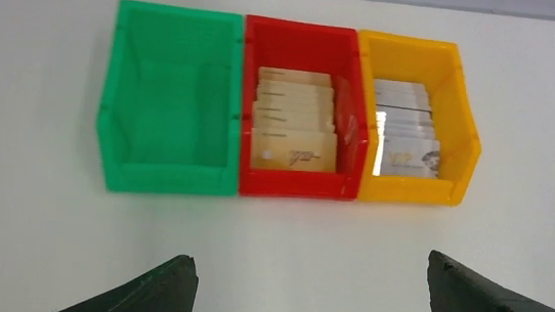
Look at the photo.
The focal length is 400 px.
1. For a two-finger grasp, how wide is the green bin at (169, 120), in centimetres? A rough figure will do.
About 12 centimetres.
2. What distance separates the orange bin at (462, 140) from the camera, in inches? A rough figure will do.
About 17 inches.
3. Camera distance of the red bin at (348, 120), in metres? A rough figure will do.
About 0.41 metres.
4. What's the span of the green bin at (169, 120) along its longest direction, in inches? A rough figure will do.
About 7 inches.
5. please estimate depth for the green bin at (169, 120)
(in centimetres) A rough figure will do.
About 43 centimetres.
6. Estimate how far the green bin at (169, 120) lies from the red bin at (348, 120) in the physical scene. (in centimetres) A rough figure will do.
About 19 centimetres.
